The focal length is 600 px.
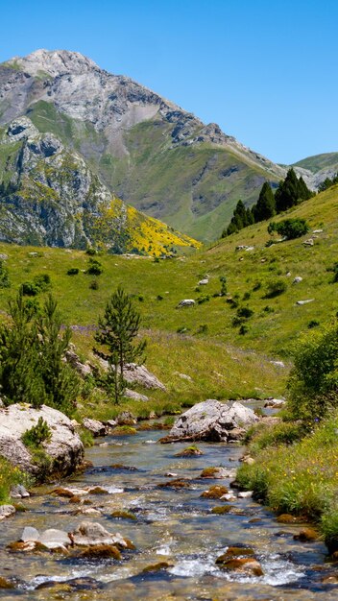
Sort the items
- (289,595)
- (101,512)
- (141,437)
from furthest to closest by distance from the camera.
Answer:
(141,437), (101,512), (289,595)

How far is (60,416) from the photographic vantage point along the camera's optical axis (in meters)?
26.8

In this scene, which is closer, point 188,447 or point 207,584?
point 207,584

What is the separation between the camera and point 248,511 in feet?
61.1

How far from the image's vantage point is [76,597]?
1159cm

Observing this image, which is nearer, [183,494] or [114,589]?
[114,589]

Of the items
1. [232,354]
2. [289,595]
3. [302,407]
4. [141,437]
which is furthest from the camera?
[232,354]

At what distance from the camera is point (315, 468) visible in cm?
1762

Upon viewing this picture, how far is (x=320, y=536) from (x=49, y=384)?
1853 centimetres

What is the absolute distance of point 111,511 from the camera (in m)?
18.8

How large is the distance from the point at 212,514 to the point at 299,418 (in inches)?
450

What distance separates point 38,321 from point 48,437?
1039 centimetres

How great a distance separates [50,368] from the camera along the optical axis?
30250 millimetres

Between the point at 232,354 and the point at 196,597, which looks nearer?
the point at 196,597

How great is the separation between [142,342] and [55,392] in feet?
71.7

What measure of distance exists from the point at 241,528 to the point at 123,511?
3975 millimetres

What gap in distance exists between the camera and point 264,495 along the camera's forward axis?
66.3 ft

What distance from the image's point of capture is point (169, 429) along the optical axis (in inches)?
1569

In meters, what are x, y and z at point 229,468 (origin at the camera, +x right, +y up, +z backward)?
(2.58, -7.24, -25.88)

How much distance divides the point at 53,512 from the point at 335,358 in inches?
569

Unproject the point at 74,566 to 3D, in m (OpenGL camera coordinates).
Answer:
(-2.11, -5.95, -13.46)

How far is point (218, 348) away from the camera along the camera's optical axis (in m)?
66.9

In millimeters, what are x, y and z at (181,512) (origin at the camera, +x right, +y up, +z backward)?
(374, -6601, -18781)
